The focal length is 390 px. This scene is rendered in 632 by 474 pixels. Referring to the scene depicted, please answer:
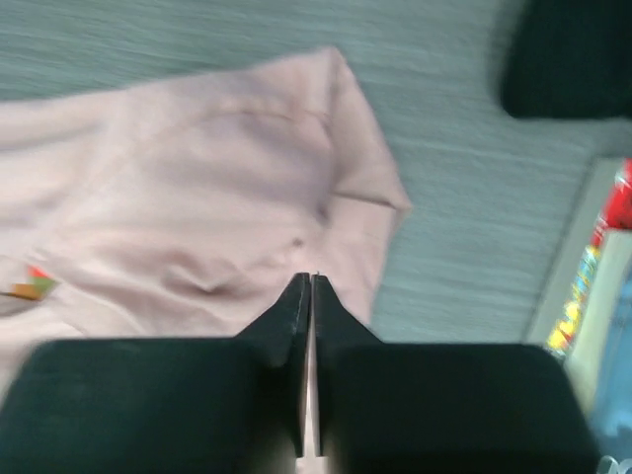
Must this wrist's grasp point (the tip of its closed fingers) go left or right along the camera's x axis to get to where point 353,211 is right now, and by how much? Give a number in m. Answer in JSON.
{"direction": "right", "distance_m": 0.024}

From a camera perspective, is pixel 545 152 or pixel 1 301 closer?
pixel 545 152

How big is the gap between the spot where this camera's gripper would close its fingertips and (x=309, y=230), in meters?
0.067

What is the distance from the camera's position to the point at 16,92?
237mm

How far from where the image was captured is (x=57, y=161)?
228mm

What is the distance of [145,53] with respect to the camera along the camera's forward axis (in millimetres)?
231

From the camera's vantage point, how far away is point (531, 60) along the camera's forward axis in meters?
0.202

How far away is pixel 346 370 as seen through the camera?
0.112ft

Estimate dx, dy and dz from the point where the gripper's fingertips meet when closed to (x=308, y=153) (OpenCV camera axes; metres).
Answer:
(-0.002, -0.064, 0.066)

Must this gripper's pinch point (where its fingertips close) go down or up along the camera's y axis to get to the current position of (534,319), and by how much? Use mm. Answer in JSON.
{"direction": "down", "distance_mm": 37}

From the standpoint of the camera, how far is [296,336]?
0.085 meters

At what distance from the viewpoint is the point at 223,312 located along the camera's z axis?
0.775 feet

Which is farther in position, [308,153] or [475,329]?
[475,329]

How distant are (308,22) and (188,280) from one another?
168 mm

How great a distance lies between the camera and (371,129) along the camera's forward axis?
227 millimetres

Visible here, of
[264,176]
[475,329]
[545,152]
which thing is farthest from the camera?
[475,329]

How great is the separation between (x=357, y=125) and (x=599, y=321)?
7.15 inches

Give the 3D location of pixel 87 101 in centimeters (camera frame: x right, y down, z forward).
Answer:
(-13.9, -8.2, 23.2)

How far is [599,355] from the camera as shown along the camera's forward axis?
223 mm

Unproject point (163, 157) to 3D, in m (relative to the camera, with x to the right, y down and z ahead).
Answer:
(-0.084, -0.043, 0.211)

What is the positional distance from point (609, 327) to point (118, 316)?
11.81 inches

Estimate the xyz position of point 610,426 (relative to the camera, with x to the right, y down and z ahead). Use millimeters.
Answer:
(171, 110, 223)

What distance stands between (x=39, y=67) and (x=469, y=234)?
0.285 metres

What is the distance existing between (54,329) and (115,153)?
0.130 m

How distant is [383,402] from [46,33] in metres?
0.294

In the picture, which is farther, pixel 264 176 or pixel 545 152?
pixel 545 152

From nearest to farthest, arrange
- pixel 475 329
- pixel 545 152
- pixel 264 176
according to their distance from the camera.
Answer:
1. pixel 264 176
2. pixel 545 152
3. pixel 475 329
